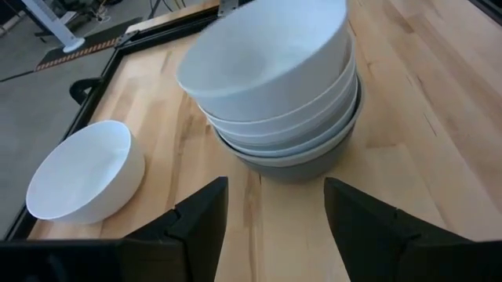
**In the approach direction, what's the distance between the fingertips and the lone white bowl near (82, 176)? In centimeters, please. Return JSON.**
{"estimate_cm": 26.7}

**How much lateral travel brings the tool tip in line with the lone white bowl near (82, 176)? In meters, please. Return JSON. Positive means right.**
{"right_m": -0.287}

